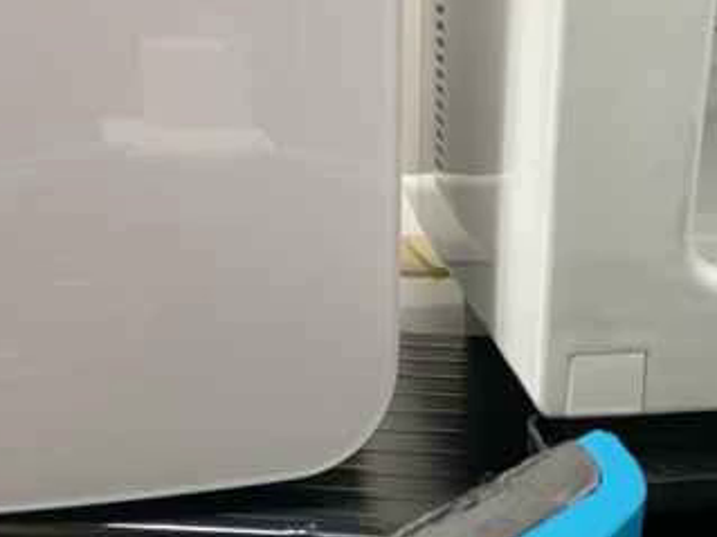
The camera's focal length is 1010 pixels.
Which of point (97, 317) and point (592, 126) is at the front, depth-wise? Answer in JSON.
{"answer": "point (592, 126)"}
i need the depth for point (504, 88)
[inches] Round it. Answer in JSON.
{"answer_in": 10}
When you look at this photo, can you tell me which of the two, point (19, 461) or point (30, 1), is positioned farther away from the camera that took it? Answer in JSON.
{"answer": "point (19, 461)"}
